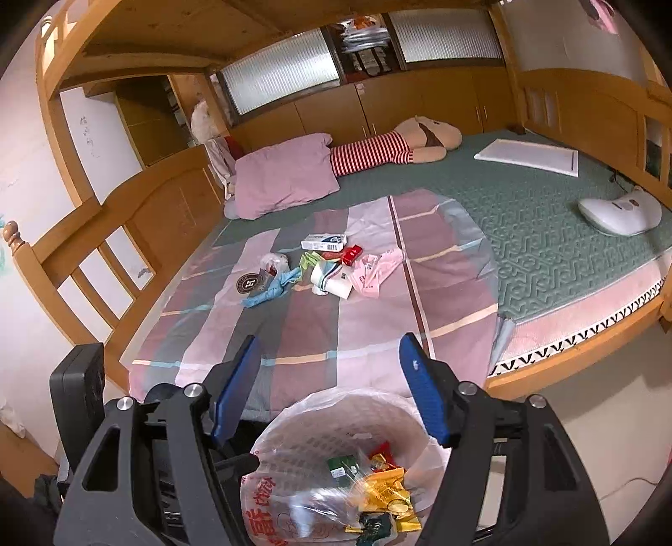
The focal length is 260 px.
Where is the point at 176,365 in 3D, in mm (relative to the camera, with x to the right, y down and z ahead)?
(-385, 227, 521)

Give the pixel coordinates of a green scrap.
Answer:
(308,261)

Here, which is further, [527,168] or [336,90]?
[336,90]

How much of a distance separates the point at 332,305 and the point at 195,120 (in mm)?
1637

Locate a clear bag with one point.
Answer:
(273, 263)

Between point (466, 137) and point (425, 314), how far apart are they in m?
1.354

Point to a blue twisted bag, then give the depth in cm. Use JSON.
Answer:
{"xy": [273, 290], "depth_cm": 60.8}

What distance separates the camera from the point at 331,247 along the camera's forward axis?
657mm

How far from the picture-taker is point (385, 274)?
0.528 m

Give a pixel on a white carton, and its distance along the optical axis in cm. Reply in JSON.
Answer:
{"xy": [324, 242], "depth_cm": 66.9}

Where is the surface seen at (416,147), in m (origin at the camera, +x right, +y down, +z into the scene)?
(0.401, -0.602, 1.092)

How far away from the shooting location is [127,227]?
68.5cm

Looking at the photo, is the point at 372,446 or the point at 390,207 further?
the point at 390,207

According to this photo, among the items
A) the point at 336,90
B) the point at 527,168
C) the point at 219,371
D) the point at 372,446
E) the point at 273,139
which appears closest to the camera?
the point at 219,371

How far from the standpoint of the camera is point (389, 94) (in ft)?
4.098

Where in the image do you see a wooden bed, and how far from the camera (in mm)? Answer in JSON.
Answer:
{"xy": [126, 219], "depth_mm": 679}

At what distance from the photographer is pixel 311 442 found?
13.72 inches

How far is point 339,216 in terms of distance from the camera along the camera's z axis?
858 millimetres

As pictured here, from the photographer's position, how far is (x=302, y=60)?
1.208m

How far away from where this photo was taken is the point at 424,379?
0.096 metres

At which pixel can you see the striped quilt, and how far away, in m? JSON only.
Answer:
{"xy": [336, 336], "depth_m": 0.461}

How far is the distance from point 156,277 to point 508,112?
2147 millimetres

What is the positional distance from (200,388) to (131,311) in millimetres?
850
